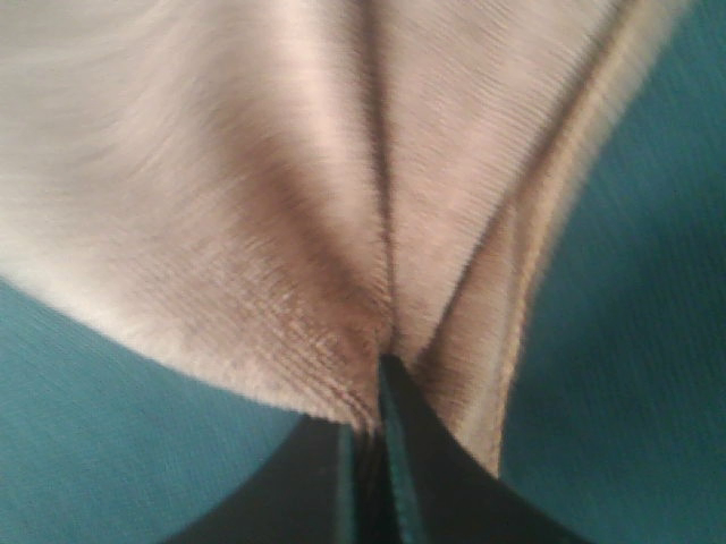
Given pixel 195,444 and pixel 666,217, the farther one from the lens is pixel 195,444.
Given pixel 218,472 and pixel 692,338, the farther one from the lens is pixel 218,472.
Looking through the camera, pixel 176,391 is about 159 millimeters away.
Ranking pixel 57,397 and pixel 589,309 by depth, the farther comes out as pixel 57,397.
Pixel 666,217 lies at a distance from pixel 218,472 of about 133 millimeters.
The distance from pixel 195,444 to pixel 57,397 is 45 millimeters.
